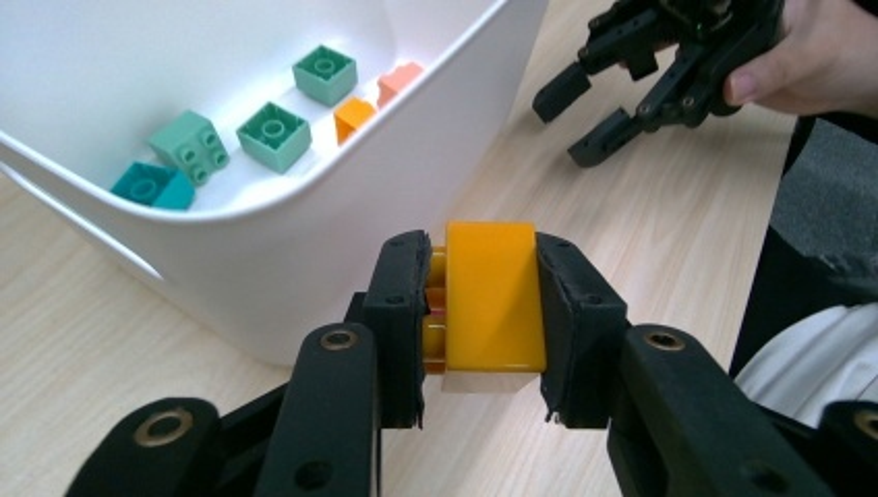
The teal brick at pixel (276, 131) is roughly 1.5 inches across.
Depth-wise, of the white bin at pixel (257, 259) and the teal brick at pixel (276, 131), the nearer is the white bin.
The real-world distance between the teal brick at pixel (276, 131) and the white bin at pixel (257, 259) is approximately 7.4 inches.
